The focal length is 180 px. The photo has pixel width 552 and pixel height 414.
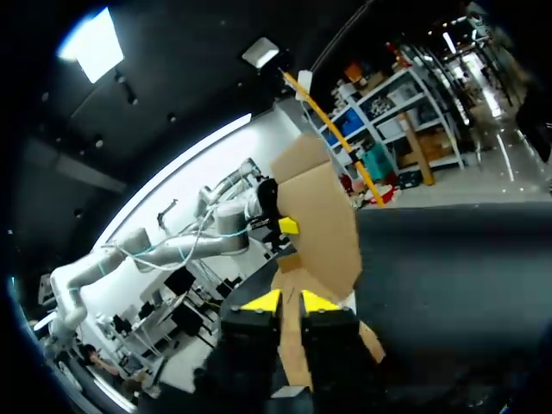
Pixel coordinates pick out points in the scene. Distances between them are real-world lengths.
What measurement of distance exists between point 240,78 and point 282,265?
11.746 ft

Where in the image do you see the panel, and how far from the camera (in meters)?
(319,216), 0.226 meters

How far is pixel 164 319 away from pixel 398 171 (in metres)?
3.69

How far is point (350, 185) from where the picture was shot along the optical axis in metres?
3.46

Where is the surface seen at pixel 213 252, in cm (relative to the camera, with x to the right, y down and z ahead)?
(-24.3, 9.8, 54.3)

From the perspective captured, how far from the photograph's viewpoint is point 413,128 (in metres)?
1.64

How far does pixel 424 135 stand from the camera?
5.345 ft

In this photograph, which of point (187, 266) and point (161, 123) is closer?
point (187, 266)

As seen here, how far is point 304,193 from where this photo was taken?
0.800 feet

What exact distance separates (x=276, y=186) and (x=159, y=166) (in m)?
3.49

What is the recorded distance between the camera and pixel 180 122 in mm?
2491

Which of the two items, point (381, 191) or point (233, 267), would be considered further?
point (233, 267)

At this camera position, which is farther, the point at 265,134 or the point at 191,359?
the point at 265,134

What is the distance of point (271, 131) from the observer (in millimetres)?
3368

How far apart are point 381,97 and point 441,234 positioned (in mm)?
2612

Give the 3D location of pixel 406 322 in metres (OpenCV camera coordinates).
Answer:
(0.178, 0.151, 0.198)

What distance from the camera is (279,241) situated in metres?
1.51

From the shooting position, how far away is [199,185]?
295.4cm
